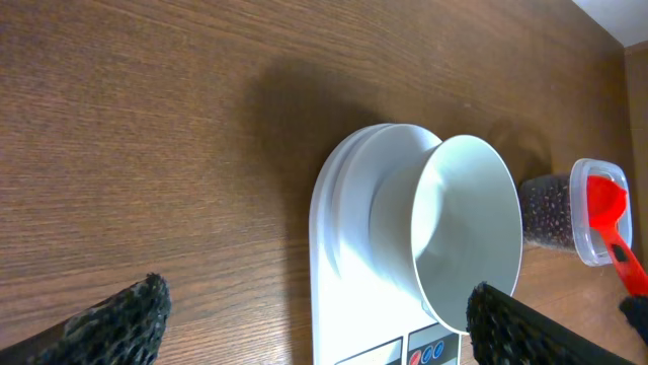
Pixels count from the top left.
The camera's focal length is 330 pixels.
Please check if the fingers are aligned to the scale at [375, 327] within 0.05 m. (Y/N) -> N
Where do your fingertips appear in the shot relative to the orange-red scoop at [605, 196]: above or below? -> below
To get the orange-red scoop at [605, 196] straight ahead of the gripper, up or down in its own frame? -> down
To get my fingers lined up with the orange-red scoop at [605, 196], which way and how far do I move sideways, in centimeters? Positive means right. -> 32.2
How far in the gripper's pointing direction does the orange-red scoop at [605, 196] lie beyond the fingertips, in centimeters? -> 25.8
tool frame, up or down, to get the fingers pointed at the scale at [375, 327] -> down
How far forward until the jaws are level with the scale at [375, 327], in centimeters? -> 9.3
